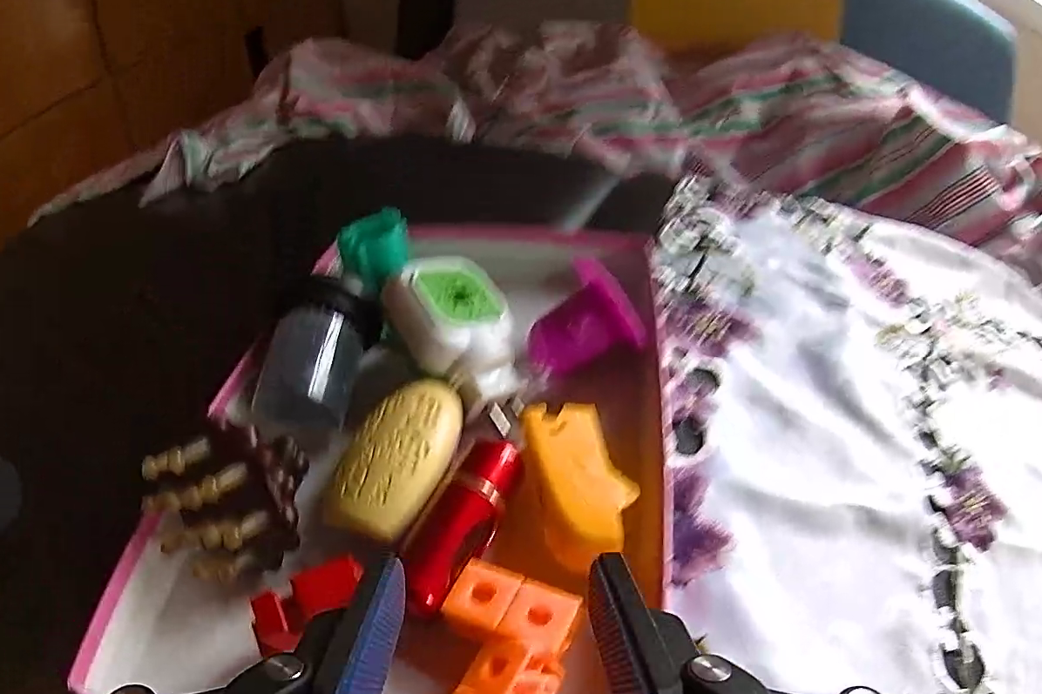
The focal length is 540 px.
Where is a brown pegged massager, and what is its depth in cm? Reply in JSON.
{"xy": [229, 501], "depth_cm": 16.7}
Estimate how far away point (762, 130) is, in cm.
55.8
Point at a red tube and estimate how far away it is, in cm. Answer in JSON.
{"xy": [468, 528], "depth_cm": 17.8}
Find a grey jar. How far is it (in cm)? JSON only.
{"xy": [312, 363], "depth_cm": 21.7}
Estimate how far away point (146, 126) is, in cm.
81.8
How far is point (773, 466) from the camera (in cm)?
22.1
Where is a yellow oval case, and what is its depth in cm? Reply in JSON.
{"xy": [395, 458], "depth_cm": 19.3}
